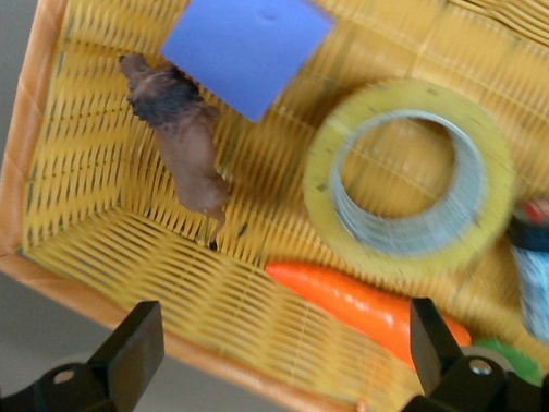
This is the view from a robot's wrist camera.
What's the actual width across the tape at <435, 240>? Give it in centimeters. Just the number. 11.1
Can you tell how far the brown basket at <536, 24> is from the camera? Give it in centimeters. Just the number. 23.1
